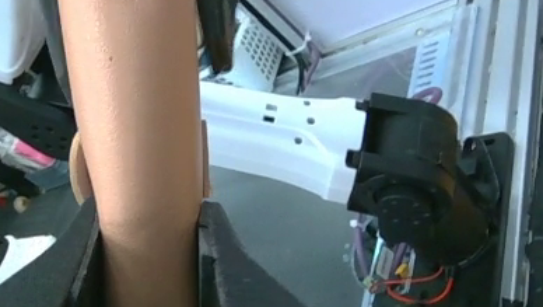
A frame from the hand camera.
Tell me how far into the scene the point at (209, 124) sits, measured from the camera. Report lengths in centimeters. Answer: 43.8
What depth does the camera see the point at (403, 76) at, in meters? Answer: 0.686
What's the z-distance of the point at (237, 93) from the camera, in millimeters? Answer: 446
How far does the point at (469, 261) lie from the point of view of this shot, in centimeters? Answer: 48.8
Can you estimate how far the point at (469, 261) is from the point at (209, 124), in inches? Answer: 8.9
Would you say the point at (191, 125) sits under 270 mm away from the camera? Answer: yes
